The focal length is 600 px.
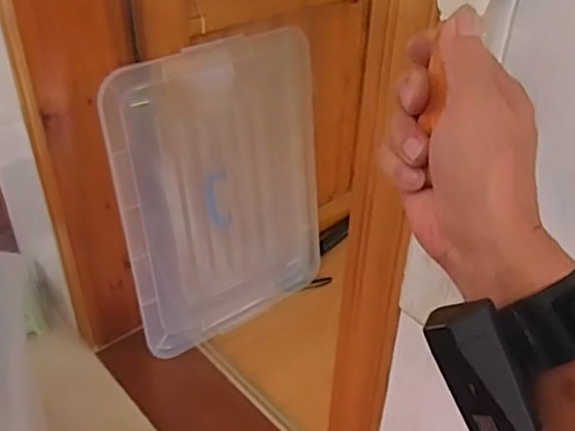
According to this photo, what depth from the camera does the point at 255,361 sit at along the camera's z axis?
4.793 feet

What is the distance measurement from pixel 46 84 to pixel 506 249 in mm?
1014

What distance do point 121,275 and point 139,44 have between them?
0.539 m

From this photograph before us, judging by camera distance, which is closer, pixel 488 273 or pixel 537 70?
pixel 488 273

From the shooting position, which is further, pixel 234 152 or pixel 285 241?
pixel 285 241

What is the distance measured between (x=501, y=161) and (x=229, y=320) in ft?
4.413

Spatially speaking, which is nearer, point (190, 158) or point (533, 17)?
point (533, 17)

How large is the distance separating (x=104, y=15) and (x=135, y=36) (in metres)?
0.071

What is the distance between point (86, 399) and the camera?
1.369m

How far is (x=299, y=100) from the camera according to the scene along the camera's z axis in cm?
152.2

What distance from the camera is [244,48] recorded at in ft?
4.494

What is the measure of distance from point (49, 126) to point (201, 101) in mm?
317

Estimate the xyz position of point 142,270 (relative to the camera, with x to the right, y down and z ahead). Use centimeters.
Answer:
(-32.9, 12.4, 137.2)

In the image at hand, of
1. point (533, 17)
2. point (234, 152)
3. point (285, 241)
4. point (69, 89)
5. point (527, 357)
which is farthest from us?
point (285, 241)

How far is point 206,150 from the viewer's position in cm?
137.1

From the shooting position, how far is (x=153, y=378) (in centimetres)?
144.2

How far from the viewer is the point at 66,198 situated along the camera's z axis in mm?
1260

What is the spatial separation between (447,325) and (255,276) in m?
1.324

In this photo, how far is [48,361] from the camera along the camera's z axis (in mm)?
1426

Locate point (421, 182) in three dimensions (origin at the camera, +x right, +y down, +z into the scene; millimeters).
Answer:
(76, -19, 338)

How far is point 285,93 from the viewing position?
58.59 inches

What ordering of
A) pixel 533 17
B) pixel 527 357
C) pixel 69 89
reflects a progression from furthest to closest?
1. pixel 69 89
2. pixel 533 17
3. pixel 527 357

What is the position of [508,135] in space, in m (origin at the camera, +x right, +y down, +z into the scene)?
(0.109, -0.039, 0.293)
